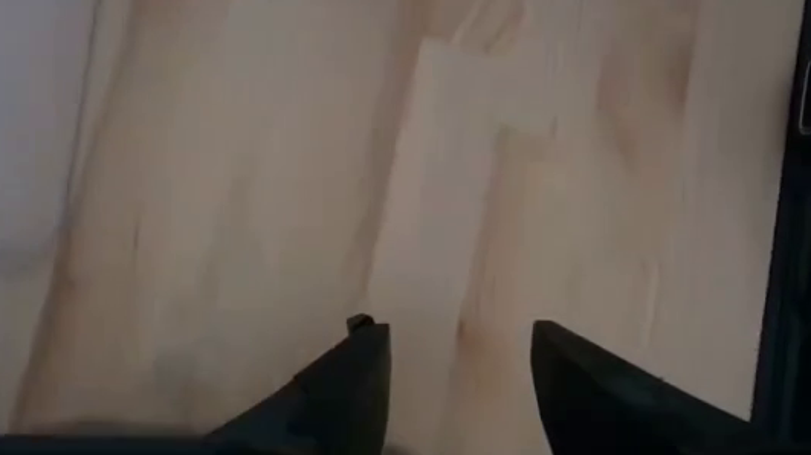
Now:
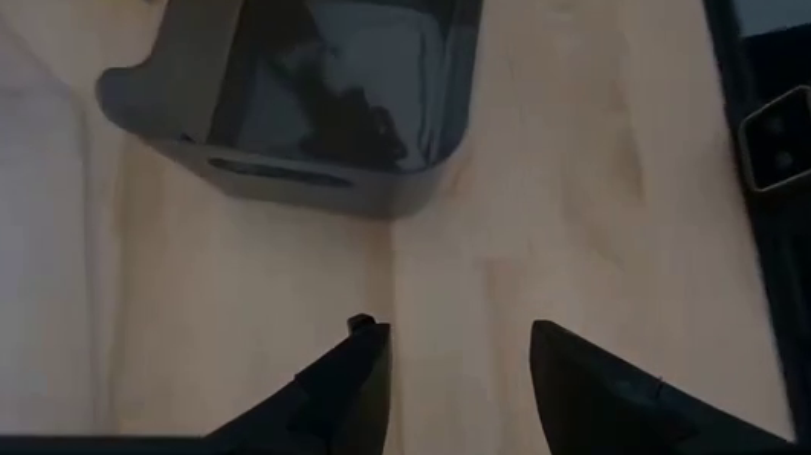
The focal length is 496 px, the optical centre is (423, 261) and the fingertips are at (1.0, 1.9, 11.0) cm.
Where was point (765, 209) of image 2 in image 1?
[802, 158]
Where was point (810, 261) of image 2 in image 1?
out of view
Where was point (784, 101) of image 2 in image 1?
out of view
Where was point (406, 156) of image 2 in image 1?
out of view
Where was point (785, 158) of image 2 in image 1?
out of view
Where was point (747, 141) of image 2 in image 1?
[809, 78]
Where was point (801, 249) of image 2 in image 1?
out of view
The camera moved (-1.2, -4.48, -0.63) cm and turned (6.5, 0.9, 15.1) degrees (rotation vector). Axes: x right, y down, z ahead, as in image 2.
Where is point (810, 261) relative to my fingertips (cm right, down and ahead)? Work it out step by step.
In image 1: out of view, so can't triangulate
Estimated depth ≈ 25.0 cm
Right of the camera ≈ 19.7 cm
Down from the camera ≈ 0.0 cm
Offset = (right, down, depth) - fingertips = (19.7, 0.0, 25.0) - (1.0, 1.9, 11.0) = (18.7, -1.9, 14.0) cm
Would closing now pinch that exact spot? no
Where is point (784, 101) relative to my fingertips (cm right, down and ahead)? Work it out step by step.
In image 1: out of view, so can't triangulate
Estimated depth ≈ 24.4 cm
Right of the camera ≈ 18.0 cm
Down from the camera ≈ -8.0 cm
Offset = (right, down, depth) - fingertips = (18.0, -8.0, 24.4) - (1.0, 1.9, 11.0) = (17.0, -9.9, 13.4) cm
Would closing now pinch that exact spot? no
